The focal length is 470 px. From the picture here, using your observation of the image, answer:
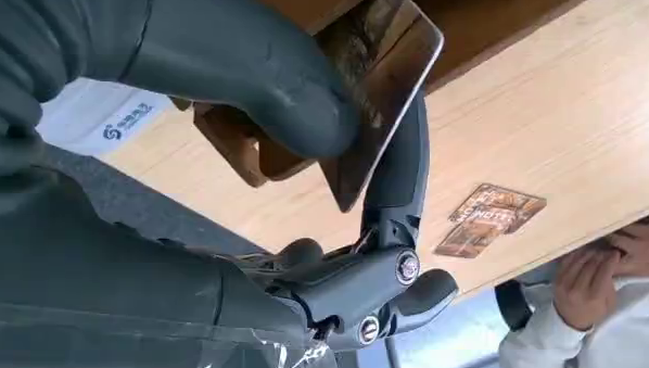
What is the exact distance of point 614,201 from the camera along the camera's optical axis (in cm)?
45.8

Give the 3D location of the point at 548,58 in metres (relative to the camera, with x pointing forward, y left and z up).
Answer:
(0.302, -0.152, 0.086)

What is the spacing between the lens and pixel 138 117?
0.275 metres

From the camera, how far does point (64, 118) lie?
0.263 m

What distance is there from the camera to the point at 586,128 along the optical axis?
363mm

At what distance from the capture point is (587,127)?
1.193ft

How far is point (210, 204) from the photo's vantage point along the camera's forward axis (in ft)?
1.248

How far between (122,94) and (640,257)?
715 mm

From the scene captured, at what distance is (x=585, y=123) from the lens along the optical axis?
0.359 meters

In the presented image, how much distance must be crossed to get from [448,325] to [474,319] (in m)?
0.150

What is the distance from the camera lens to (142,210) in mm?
1560

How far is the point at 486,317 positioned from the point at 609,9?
255.7cm

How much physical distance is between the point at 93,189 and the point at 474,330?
215.7 cm

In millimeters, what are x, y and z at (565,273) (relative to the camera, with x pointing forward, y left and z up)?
(687, -368, -136)

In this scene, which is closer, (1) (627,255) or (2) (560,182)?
(2) (560,182)

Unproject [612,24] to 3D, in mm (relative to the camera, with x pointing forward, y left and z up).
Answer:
(284, -189, 104)

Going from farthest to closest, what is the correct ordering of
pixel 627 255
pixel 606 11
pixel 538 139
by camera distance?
pixel 627 255 → pixel 538 139 → pixel 606 11

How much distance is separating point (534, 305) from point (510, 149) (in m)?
0.600

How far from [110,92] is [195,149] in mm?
85

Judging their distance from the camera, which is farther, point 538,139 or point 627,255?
point 627,255

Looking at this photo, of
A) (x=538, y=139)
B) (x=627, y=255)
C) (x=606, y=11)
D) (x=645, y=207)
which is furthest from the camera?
(x=627, y=255)

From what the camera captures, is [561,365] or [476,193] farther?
[561,365]

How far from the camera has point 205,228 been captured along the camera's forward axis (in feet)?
5.474
